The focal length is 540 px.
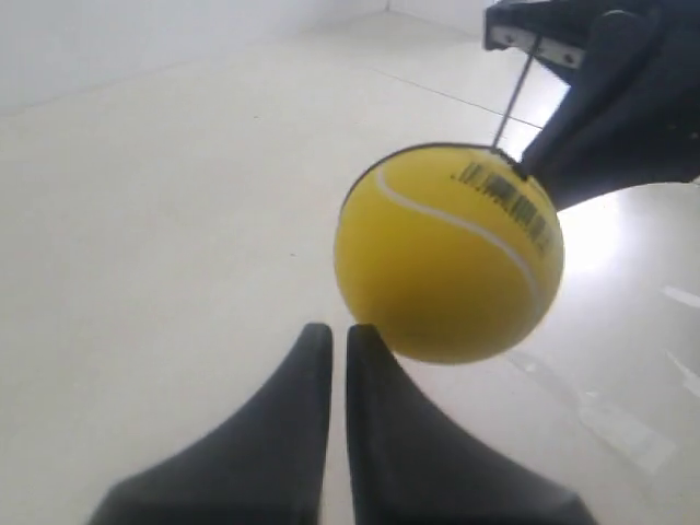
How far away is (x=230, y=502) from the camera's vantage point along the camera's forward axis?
52 millimetres

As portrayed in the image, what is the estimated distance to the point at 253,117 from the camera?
2.098ft

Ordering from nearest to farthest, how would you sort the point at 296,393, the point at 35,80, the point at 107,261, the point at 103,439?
the point at 296,393 < the point at 103,439 < the point at 107,261 < the point at 35,80

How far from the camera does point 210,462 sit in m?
0.063

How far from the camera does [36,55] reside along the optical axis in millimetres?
561

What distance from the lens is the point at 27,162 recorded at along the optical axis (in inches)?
19.48

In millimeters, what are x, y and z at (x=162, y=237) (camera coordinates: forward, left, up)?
(433, 149, 0)

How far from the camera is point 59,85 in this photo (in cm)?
59.7

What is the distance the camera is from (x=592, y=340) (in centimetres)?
40.8

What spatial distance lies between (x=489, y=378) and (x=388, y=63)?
63.4cm

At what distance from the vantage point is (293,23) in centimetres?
91.2

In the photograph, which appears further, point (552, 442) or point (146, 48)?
point (146, 48)

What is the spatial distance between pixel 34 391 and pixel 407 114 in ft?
1.778

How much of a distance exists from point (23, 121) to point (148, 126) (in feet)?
0.390

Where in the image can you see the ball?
(448,264)

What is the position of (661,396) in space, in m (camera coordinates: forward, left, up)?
(0.372, -0.214, -0.108)

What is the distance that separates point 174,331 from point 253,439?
0.306 metres

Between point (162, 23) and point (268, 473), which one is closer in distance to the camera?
point (268, 473)
